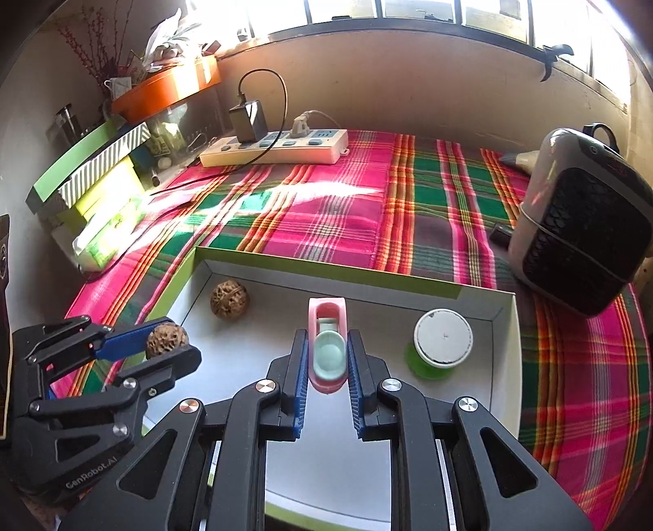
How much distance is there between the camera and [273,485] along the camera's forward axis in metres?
0.106

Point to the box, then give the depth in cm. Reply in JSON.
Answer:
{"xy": [327, 268], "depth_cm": 15.9}

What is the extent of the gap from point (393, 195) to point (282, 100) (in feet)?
1.228

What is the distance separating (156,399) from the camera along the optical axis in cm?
14.3

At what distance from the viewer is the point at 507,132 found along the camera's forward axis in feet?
1.012

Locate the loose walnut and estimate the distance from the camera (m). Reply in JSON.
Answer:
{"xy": [229, 298], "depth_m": 0.166}

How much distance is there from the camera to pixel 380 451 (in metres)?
0.113

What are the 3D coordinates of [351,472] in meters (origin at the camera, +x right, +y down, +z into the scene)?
(0.015, 0.110, 0.108)

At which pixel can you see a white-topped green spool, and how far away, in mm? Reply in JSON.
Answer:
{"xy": [443, 341], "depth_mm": 117}

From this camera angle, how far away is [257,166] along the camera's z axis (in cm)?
34.1

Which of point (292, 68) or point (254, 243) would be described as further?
point (292, 68)

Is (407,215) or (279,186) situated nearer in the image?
(407,215)

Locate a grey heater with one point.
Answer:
(584, 229)

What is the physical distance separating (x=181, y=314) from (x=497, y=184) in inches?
14.87

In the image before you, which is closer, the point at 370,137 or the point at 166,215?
the point at 166,215

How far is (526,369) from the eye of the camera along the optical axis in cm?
12.3

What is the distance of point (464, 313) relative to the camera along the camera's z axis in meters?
0.151

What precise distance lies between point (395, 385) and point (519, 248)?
15.1 centimetres

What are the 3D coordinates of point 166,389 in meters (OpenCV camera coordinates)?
(-0.081, 0.059, 0.100)

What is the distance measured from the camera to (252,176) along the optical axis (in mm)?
323

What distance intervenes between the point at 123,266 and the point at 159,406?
0.681ft
